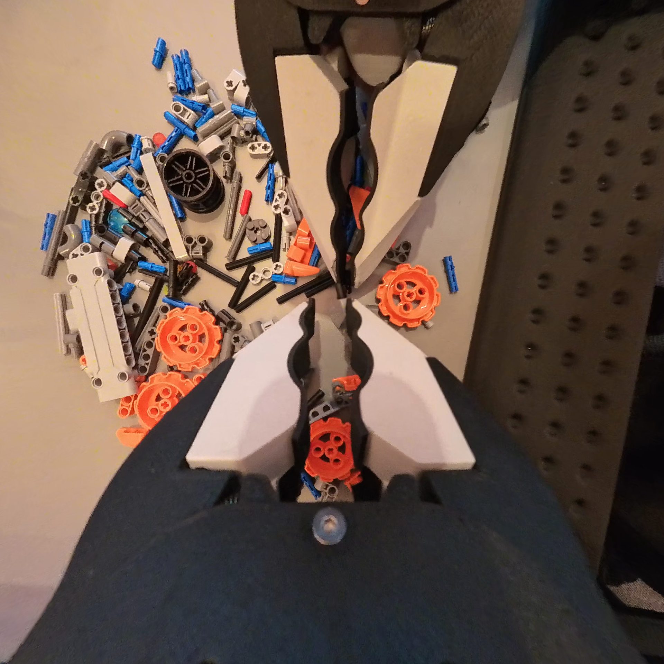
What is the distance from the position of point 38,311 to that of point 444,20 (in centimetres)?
25.7

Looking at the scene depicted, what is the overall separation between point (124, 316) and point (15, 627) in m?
0.214

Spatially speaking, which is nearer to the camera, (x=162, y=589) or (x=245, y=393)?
(x=162, y=589)

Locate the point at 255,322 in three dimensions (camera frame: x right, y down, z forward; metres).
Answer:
(-0.049, -0.006, 0.177)

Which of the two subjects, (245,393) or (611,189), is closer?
(245,393)

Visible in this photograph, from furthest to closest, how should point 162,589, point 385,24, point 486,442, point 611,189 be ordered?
point 611,189 > point 385,24 > point 486,442 > point 162,589

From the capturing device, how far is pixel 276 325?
112 mm

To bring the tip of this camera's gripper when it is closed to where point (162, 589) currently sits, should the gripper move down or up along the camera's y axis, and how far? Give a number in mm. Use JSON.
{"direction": "down", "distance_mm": 54}

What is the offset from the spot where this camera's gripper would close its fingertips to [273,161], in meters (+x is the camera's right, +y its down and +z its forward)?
(-0.039, -0.097, 0.032)

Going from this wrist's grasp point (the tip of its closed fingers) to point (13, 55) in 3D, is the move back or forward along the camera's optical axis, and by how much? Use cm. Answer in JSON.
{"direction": "forward", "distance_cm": 2.8}

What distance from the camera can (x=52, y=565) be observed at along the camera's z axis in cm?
18.2

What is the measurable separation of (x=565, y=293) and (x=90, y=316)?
0.939 ft

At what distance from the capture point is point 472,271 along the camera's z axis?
18.7 centimetres

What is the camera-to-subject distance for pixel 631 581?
283mm

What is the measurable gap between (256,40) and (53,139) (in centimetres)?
17.6

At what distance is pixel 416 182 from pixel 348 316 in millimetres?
61

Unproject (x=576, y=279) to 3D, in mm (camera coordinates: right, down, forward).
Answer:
(148, -32, 168)

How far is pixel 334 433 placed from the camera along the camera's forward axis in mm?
177

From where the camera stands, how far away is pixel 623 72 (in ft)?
0.550

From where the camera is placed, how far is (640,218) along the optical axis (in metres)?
0.168

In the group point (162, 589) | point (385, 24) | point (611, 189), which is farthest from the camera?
point (611, 189)

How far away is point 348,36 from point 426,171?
0.057 metres

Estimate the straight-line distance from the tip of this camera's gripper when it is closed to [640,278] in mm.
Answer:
188

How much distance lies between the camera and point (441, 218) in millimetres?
187

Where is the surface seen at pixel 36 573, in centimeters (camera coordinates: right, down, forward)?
(-19.2, 15.7, 18.1)

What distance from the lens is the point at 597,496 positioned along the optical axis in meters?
0.168

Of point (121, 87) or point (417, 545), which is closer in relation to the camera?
point (417, 545)
